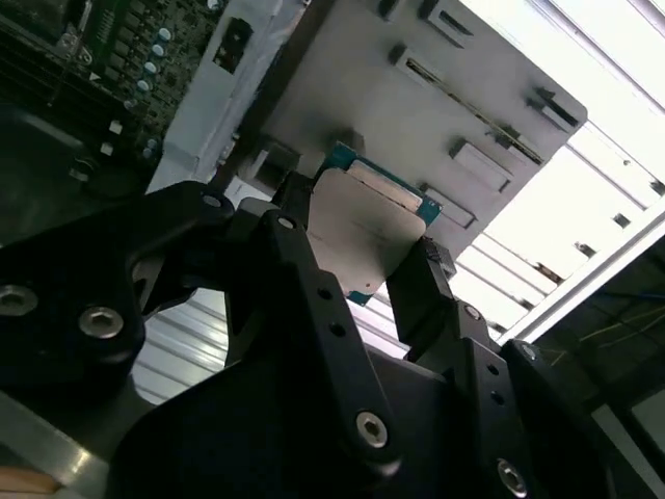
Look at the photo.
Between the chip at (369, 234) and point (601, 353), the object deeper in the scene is point (601, 353).
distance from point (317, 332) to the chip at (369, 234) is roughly 8 cm
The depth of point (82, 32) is 29 cm.
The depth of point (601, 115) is 33 cm.
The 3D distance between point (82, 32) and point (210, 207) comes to 28 cm.
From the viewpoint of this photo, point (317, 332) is 8 cm away.
